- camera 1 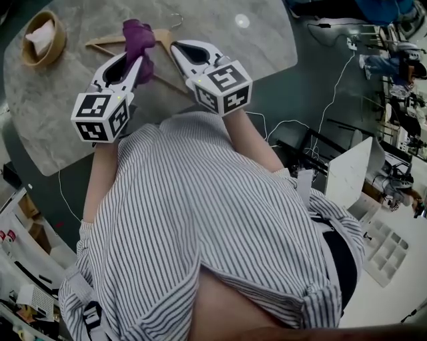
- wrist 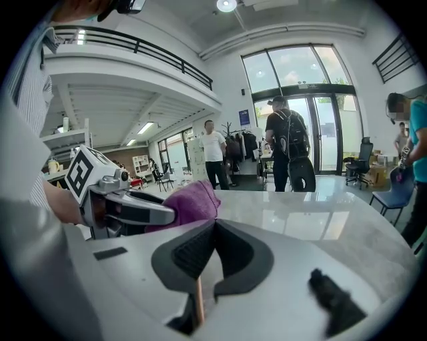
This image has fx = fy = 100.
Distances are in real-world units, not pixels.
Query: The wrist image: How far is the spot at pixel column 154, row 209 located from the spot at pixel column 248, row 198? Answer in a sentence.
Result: I'd say 0.50 m.
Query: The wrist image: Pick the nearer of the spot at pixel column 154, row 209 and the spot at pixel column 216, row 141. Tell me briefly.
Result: Looks like the spot at pixel column 154, row 209.
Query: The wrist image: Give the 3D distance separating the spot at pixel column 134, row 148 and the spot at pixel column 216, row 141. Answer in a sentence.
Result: That's roughly 5.60 m.
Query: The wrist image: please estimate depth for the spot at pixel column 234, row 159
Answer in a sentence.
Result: The depth is 2.65 m.
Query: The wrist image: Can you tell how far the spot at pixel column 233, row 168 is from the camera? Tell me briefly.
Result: 2.74 m from the camera.
